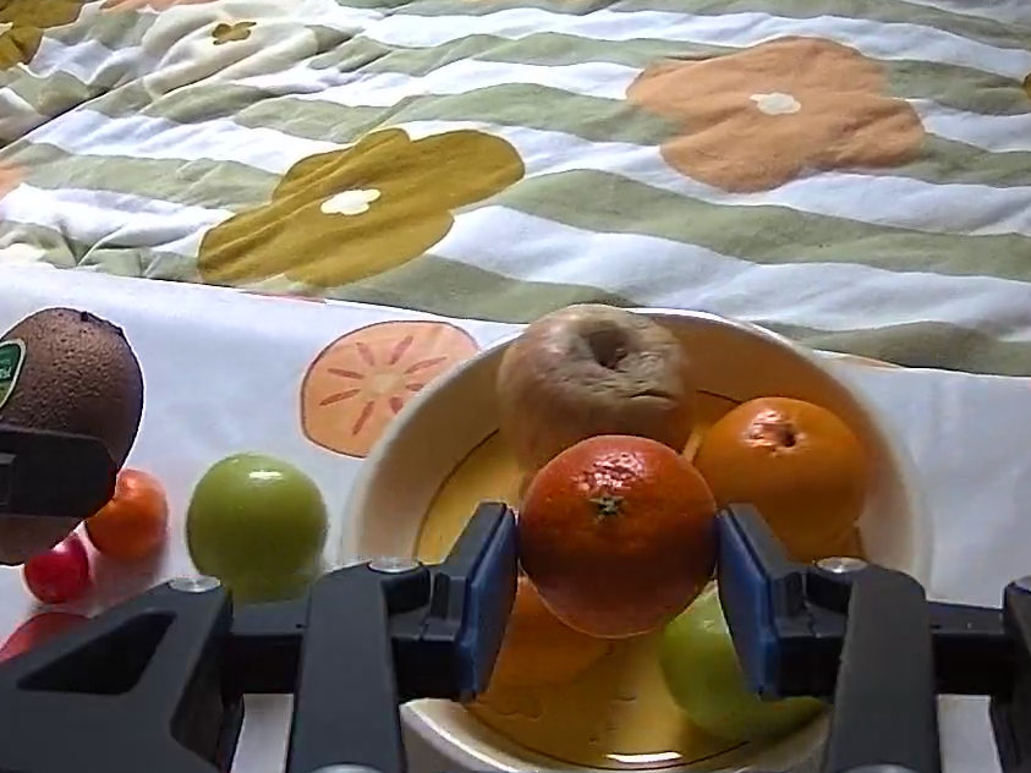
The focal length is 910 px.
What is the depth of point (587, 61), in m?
0.948
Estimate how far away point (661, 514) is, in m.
0.130
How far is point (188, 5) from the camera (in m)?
1.129
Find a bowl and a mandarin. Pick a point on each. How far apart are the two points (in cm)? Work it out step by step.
Bowl: pixel (892, 498), depth ≈ 29.9 cm
Mandarin: pixel (620, 521), depth ≈ 12.9 cm
Gap in the image plane ≈ 10.2 cm
Depth gap = 29.9 - 12.9 = 17.0 cm
Distance = sqrt(gap in the image plane^2 + depth gap^2) = sqrt(10.2^2 + 17.0^2) = 19.8 cm
